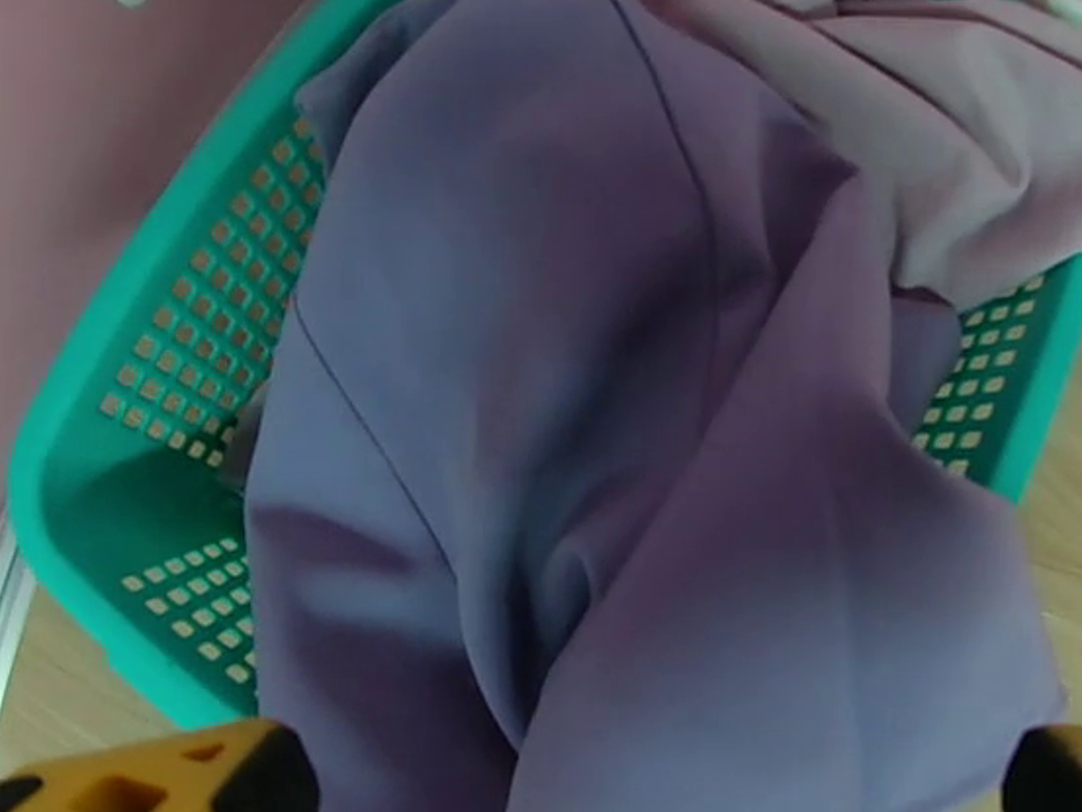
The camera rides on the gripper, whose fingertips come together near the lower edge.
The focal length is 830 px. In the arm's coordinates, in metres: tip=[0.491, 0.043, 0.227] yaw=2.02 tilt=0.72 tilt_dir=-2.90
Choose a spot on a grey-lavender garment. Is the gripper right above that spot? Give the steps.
Grey-lavender garment: pixel (632, 625)
Going straight down, the gripper lands at: (616, 719)
Offset right in the picture ≈ 0.004 m
Offset up in the picture ≈ 0.017 m
Picture right, in the arm's axes = (cos(yaw), sin(yaw)) = (cos(2.02), sin(2.02)) = (-0.434, 0.901)
Picture up, in the arm's axes = (-sin(yaw), cos(yaw)) = (-0.901, -0.434)
Move = offset right × picture right + offset up × picture up = 0.004 × (-0.434, 0.901) + 0.017 × (-0.901, -0.434) = (-0.017, -0.004) m
Goal = tip + move = (0.491, 0.043) + (-0.017, -0.004) = (0.474, 0.039) m
Distance to move = √((-0.017)² + (-0.004)²) = 0.017 m
Lined up (within 0.02 m)? 0.017 < 0.02, so yes
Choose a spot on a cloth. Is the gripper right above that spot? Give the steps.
Cloth: pixel (1008, 135)
Going straight down, the gripper lands at: (616, 719)
Offset right in the picture ≈ 0.143 m
Offset up in the picture ≈ 0.165 m
Picture right, in the arm's axes = (cos(yaw), sin(yaw)) = (cos(2.02), sin(2.02)) = (-0.434, 0.901)
Picture up, in the arm's axes = (-sin(yaw), cos(yaw)) = (-0.901, -0.434)
Move = offset right × picture right + offset up × picture up = 0.143 × (-0.434, 0.901) + 0.165 × (-0.901, -0.434) = (-0.211, 0.057) m
Goal = tip + move = (0.491, 0.043) + (-0.211, 0.057) = (0.280, 0.100) m
Distance to move = √((-0.211)² + 0.057²) = 0.219 m
Lined up (within 0.02 m)? 0.219 ≥ 0.02, so no
